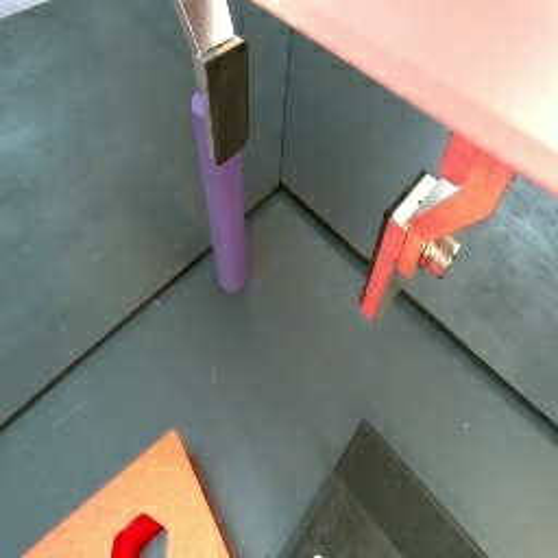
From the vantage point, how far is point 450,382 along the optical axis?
0.30 m

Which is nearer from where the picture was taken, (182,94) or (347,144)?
(182,94)

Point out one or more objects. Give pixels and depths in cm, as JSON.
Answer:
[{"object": "peg", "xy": [227, 208], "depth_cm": 28.0}]

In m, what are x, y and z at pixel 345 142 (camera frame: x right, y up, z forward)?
(0.079, 0.112, 0.367)

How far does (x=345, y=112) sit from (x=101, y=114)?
243mm

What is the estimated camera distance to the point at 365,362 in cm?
31.0

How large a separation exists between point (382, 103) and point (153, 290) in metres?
0.27

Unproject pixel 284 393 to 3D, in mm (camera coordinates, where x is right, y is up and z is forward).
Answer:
(10, -73, 297)

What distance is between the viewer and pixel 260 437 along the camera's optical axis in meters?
0.28

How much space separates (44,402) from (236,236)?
0.20 meters

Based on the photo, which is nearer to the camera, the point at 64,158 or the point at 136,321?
the point at 64,158

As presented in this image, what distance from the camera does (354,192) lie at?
36.0cm

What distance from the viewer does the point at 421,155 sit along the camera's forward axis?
1.071ft

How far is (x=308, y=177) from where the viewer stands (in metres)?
0.39

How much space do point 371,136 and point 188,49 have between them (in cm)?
19.9

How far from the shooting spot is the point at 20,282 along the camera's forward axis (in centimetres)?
28.0

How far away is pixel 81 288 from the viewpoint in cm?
30.2

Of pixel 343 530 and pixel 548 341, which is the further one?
pixel 548 341
